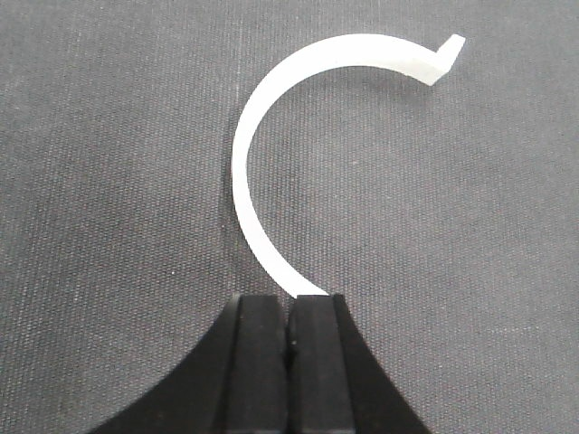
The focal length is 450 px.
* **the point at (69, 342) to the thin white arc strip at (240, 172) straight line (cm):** 12.0
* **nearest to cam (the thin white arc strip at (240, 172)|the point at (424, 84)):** thin white arc strip at (240, 172)
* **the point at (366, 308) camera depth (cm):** 24.3
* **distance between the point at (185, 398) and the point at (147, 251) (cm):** 17.5
